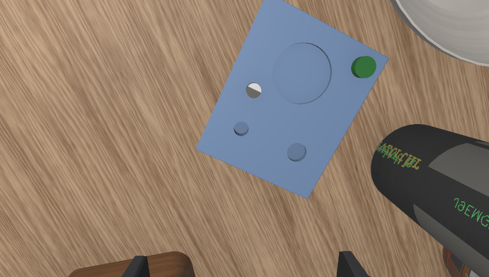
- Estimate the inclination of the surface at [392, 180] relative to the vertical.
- 0°
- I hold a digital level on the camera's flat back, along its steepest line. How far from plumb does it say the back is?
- 76°
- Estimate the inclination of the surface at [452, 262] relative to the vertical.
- 15°
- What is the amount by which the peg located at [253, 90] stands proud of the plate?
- 1.0cm
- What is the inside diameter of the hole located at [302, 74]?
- 4.3cm
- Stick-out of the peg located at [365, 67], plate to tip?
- 0.7cm
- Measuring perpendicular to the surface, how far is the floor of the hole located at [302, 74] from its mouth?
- 0.3cm
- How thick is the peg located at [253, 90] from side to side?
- 1.0cm
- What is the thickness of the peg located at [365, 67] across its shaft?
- 1.5cm
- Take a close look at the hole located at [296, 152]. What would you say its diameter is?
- 1.5cm
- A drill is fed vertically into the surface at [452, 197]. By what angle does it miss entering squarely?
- 90°
